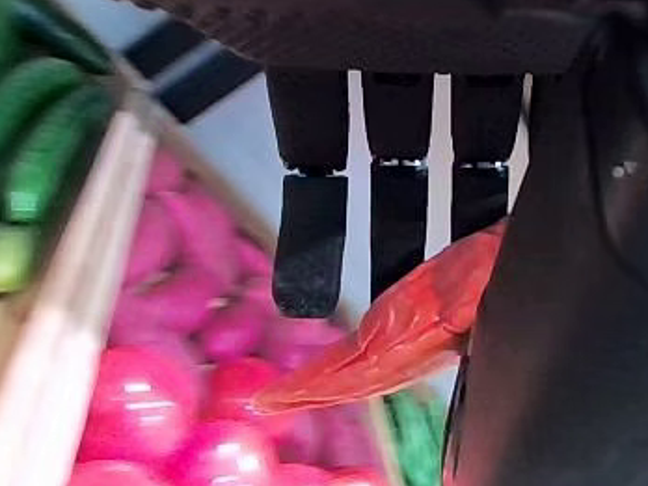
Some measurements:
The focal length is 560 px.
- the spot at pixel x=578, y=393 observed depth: 7.1 cm.
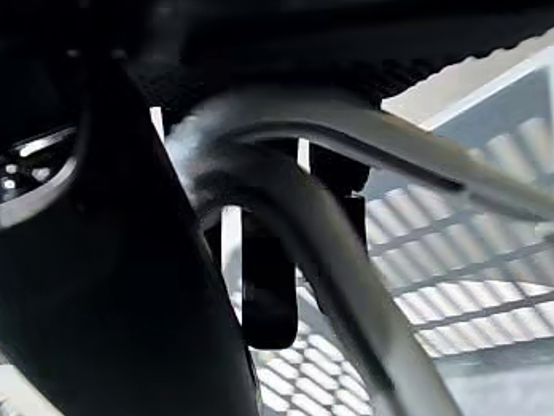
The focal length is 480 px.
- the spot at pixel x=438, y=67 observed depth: 7.3 cm.
